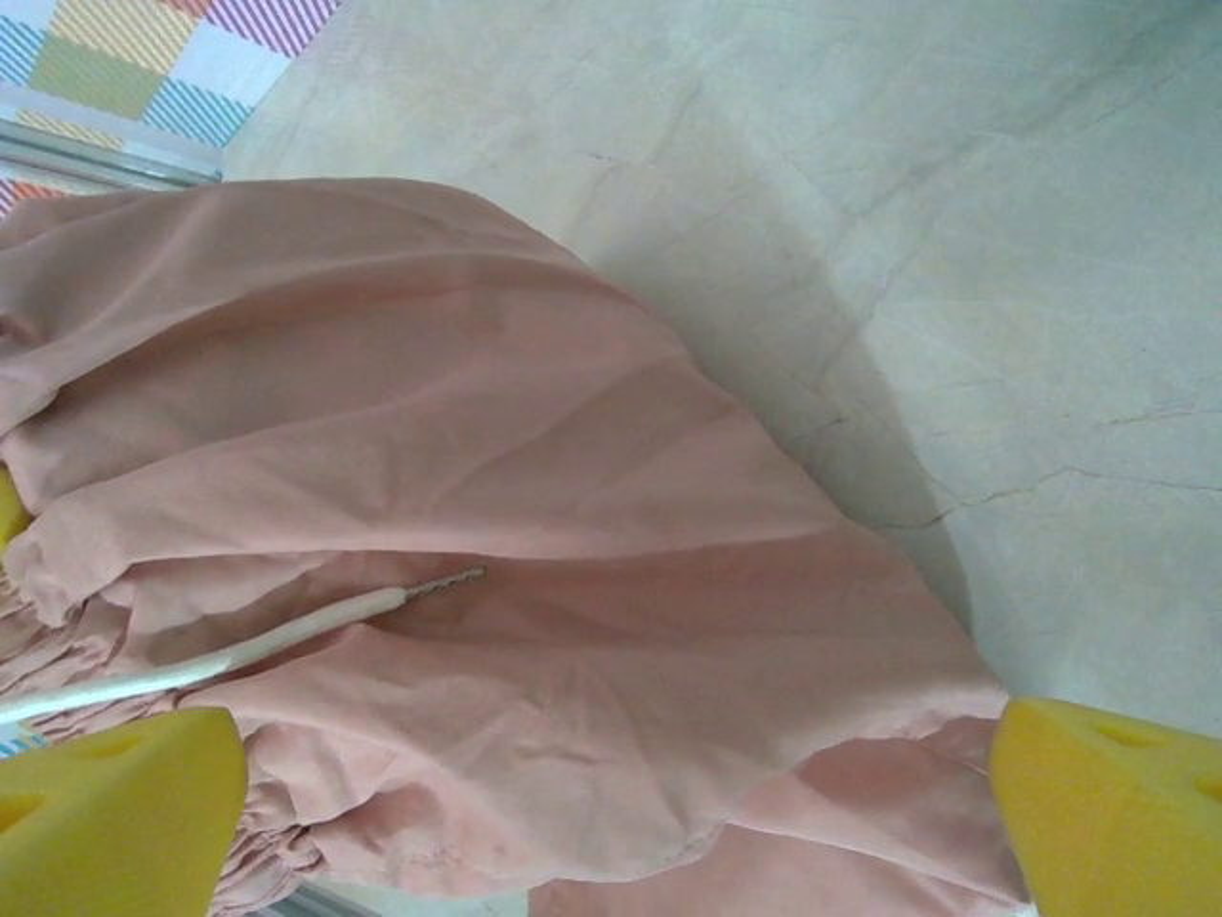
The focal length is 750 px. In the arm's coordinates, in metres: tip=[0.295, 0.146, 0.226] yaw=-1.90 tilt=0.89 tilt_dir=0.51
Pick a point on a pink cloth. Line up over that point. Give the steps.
Pink cloth: at (291, 396)
Going straight down, the gripper lands at: (1044, 601)
Error right in the image ≈ -0.112 m
Error up in the image ≈ 0.059 m
Image right, in the arm's axes = (cos(yaw), sin(yaw)) = (cos(-1.90), sin(-1.90)) = (-0.323, -0.946)
Image up, in the arm's axes = (-sin(yaw), cos(yaw)) = (0.946, -0.323)
Move = error right * image right + error up * image up = -0.112 * (-0.323, -0.946) + 0.059 * (0.946, -0.323) = (0.092, 0.087) m
Target = tip + move = (0.295, 0.146) + (0.092, 0.087) = (0.387, 0.233) m
Length of the move = sqrt(0.092^2 + 0.087^2) = 0.127 m
Already lined up (within 0.02 m)? 0.127 >= 0.02, so no
